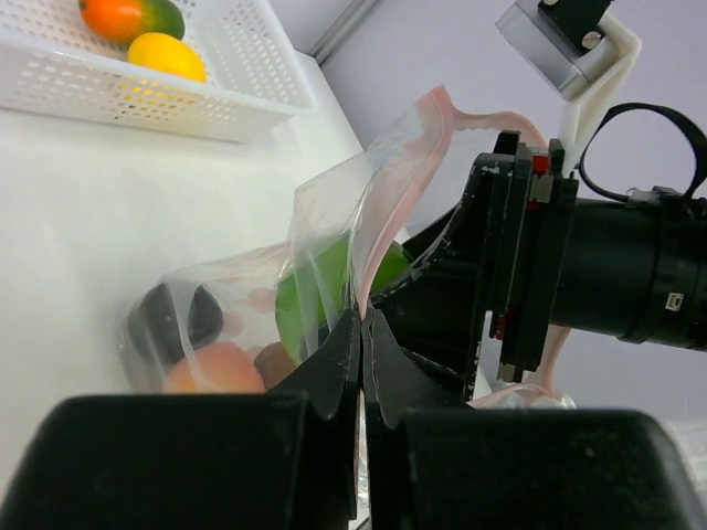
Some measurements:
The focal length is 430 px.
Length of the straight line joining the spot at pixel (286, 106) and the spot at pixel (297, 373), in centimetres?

42.8 centimetres

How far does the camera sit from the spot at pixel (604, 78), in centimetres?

14.8 centimetres

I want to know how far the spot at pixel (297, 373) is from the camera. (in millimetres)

91 millimetres

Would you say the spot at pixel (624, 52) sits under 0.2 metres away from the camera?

Yes

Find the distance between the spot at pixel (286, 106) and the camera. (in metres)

0.466 metres

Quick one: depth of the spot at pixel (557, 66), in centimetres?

15.2 centimetres

